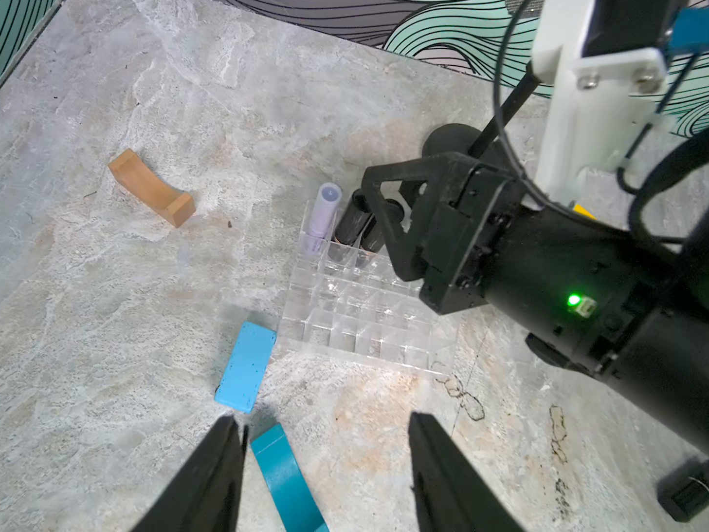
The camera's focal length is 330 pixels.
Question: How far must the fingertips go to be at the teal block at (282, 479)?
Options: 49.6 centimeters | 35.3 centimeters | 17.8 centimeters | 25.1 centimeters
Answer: 17.8 centimeters

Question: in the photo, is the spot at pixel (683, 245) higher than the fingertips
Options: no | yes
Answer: yes

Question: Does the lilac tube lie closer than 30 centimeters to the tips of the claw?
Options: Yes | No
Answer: Yes

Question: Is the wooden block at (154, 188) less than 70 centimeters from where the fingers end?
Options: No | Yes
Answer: Yes

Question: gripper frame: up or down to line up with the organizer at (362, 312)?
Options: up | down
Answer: down

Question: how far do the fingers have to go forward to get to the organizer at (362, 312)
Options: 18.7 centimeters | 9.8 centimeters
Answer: 18.7 centimeters

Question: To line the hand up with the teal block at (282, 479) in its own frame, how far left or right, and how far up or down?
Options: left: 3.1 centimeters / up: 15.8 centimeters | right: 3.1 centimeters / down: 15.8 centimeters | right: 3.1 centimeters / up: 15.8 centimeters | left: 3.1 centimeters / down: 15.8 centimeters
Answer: left: 3.1 centimeters / down: 15.8 centimeters

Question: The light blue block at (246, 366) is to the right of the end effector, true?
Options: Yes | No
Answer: No

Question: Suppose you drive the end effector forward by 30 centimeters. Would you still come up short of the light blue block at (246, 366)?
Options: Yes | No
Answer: No

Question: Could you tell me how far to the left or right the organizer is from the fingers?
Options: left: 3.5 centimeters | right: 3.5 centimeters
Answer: right: 3.5 centimeters

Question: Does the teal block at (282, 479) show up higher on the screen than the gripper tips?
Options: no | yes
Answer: no

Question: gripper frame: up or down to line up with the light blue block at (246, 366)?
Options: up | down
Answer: down

